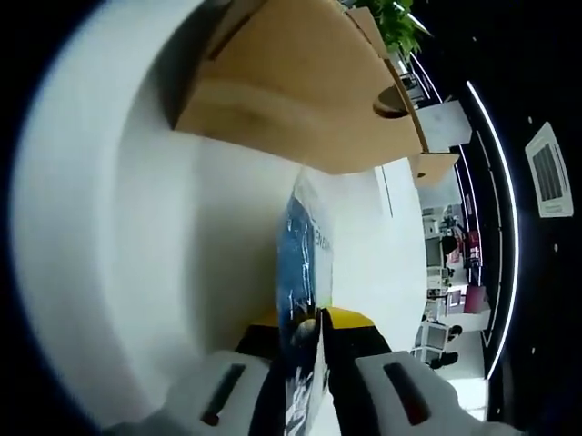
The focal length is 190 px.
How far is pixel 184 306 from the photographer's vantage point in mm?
73

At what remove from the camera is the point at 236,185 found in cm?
10.8

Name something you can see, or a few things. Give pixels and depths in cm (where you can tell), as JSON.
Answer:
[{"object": "box", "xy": [301, 82], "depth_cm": 6.2}, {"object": "blue soft pack", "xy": [299, 258]}, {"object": "white table", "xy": [136, 227]}]

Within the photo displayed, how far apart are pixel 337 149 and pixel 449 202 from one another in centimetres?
102.5

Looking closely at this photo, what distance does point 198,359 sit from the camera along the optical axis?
0.07 meters

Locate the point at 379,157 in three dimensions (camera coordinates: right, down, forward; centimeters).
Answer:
(6.3, -5.4, 14.5)

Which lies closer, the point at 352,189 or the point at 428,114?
the point at 352,189

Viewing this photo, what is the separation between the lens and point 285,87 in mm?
65

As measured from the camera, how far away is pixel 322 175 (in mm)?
177

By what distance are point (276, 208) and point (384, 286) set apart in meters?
0.23

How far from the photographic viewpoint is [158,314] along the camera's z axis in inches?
2.42

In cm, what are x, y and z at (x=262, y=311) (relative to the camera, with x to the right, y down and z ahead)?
(-2.5, 5.5, 10.6)

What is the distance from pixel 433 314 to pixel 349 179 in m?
3.92

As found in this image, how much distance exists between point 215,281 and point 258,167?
0.250 feet

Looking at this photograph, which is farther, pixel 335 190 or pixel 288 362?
pixel 335 190

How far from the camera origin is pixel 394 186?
402 mm

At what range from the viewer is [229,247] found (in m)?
0.10

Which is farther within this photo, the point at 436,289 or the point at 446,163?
the point at 436,289
